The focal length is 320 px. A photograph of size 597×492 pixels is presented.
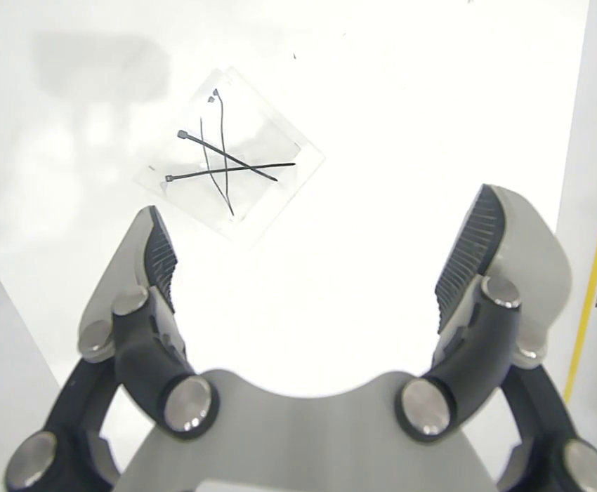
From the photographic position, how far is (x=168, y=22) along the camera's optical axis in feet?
0.606

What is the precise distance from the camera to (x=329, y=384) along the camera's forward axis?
39.7 cm

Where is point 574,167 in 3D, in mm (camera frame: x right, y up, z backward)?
(1403, 405, -1484)

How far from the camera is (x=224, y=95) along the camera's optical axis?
21.7 cm

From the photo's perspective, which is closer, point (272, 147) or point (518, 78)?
point (272, 147)

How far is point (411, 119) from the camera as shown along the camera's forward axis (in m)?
0.279

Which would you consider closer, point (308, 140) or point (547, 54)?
point (308, 140)

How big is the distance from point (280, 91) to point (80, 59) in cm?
13.1

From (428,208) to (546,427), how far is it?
0.287m

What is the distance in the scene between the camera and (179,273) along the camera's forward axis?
27.0 centimetres

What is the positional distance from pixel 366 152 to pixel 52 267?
26.1cm

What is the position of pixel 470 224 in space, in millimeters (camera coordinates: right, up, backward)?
(55, 8, -98)

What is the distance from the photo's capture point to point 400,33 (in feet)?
0.779

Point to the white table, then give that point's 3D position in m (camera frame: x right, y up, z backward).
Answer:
(397, 12), at (0.084, 0.198, -0.228)

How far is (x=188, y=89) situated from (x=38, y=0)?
9.0cm

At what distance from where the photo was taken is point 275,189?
0.869 ft

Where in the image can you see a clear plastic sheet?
(274, 139)

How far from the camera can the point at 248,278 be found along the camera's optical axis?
0.295 metres
